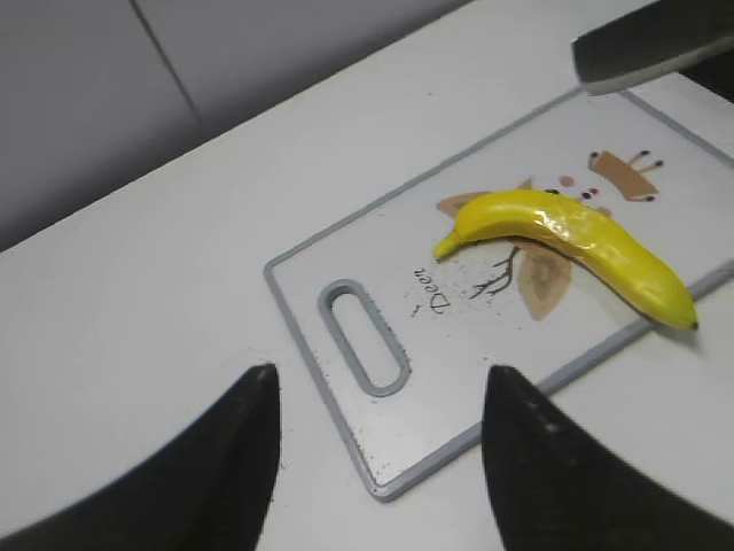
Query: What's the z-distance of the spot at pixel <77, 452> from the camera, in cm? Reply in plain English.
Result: The depth of the spot at pixel <77, 452> is 43.9 centimeters.
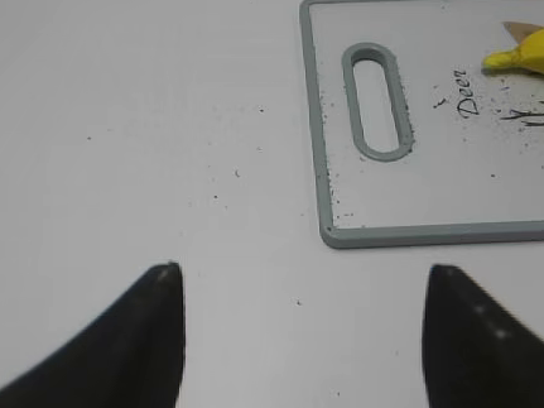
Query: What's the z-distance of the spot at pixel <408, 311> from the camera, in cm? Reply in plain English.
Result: The depth of the spot at pixel <408, 311> is 35.5 centimeters.
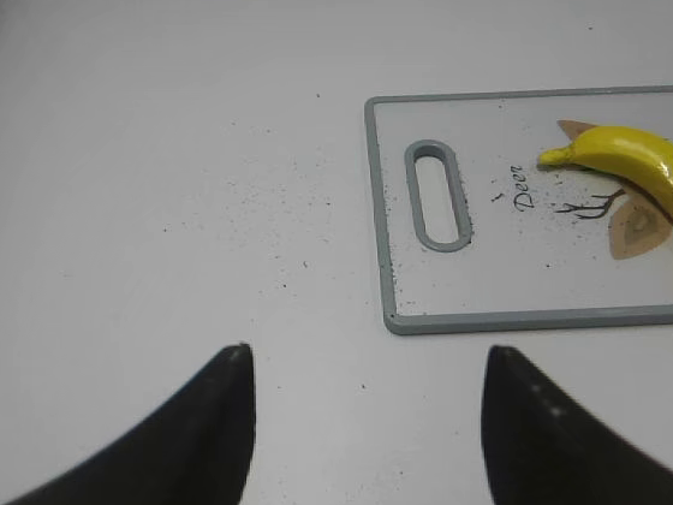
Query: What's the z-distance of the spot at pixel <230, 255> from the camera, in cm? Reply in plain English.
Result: The depth of the spot at pixel <230, 255> is 41.6 centimeters.
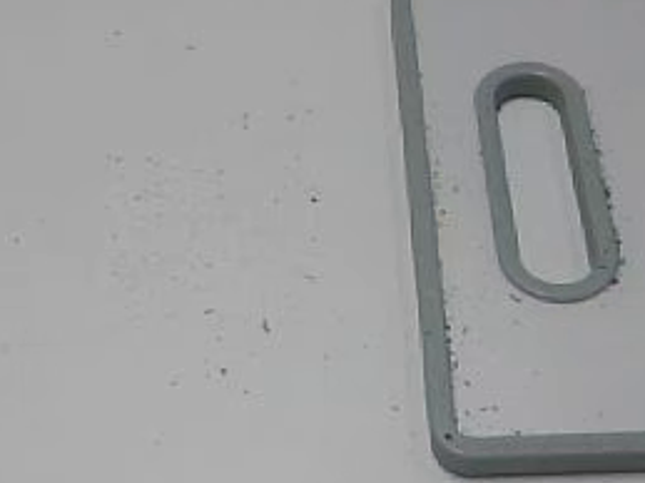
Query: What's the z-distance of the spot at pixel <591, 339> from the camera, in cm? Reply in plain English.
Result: The depth of the spot at pixel <591, 339> is 39.1 centimeters.
